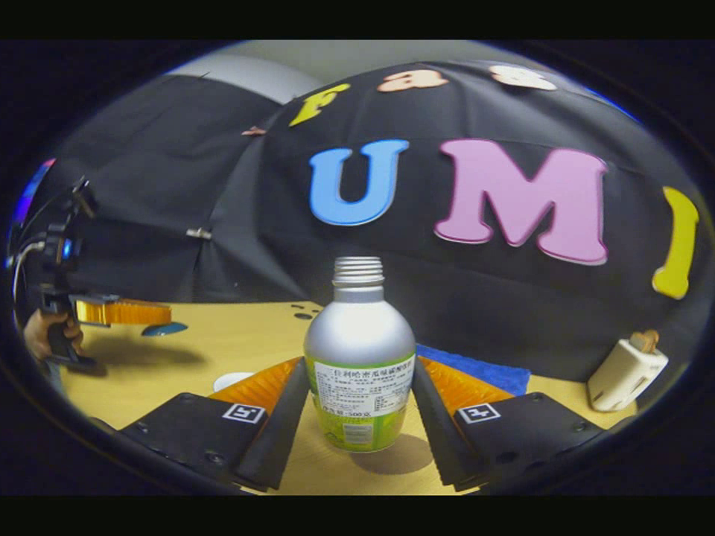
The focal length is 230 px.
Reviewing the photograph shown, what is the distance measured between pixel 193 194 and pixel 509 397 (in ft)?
2.804

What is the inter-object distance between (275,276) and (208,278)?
0.826 feet

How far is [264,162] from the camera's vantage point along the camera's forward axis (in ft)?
2.013

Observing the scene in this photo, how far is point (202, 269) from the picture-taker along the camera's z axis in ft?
2.110

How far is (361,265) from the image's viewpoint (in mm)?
123

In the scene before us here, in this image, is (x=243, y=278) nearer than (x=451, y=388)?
No

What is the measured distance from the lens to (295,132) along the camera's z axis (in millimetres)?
589

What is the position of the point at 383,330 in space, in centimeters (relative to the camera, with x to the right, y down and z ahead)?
(1.3, 3.5, 10.9)

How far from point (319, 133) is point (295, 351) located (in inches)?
28.36

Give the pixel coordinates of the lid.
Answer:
[164,328]

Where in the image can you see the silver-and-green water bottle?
(359, 357)

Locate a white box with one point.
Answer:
(627, 370)

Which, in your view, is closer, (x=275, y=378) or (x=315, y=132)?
(x=275, y=378)

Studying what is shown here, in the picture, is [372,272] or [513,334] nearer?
[372,272]

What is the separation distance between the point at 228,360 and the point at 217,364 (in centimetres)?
2.0

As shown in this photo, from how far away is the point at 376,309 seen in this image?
0.118 meters

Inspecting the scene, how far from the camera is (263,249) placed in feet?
2.311

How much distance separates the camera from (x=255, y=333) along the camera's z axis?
0.358 meters

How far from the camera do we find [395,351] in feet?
0.345

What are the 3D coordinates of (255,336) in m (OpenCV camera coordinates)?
(-0.179, 0.133, 0.347)
